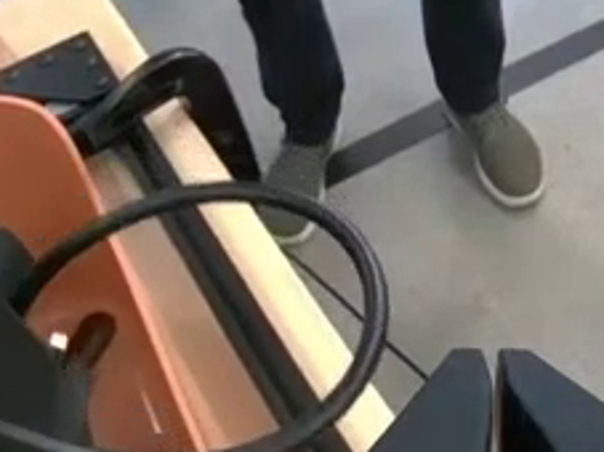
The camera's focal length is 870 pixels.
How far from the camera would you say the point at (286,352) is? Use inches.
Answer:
15.2
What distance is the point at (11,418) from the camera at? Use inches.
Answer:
7.8
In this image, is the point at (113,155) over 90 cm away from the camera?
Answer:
No.
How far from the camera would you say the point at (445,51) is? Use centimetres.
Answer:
136.8
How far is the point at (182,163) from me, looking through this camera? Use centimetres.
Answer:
47.7
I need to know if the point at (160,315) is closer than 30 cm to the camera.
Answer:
No.
